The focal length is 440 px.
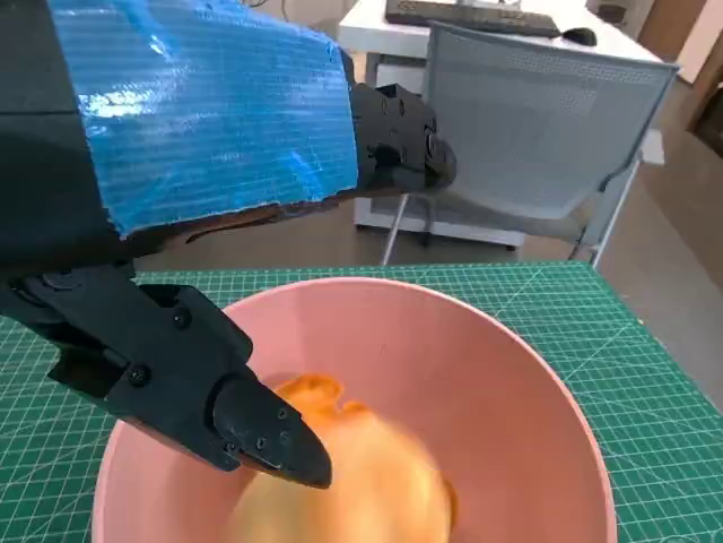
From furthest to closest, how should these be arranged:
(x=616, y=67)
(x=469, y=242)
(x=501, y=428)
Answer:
(x=469, y=242) > (x=616, y=67) > (x=501, y=428)

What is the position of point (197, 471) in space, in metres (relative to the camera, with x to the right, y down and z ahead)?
(-0.073, 0.088, 0.198)

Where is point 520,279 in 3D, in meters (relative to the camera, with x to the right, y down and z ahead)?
(0.156, 0.005, 0.431)

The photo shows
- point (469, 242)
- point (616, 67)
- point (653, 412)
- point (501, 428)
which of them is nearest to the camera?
point (501, 428)

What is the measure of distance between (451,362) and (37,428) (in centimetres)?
25.8

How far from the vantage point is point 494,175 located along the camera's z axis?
1012 mm

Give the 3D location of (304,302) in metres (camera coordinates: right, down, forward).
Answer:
(-0.031, 0.016, 0.246)

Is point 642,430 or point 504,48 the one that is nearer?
point 642,430

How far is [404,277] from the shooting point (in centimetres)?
42.1

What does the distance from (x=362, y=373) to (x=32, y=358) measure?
9.47 inches

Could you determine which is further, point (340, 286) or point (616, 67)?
point (616, 67)

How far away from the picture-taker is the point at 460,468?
0.804 feet

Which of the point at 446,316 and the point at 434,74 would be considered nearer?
the point at 446,316

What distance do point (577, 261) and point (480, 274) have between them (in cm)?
11.5

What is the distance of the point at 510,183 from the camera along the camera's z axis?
101.6 centimetres

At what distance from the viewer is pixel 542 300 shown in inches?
16.16

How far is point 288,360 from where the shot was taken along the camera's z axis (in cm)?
24.8

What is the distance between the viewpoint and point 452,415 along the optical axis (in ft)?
0.841

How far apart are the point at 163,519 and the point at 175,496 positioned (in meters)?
0.011

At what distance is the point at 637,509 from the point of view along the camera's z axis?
10.31 inches

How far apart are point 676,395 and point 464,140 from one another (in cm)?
74.5

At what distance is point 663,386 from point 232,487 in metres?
0.323

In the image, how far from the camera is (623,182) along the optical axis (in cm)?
95.8
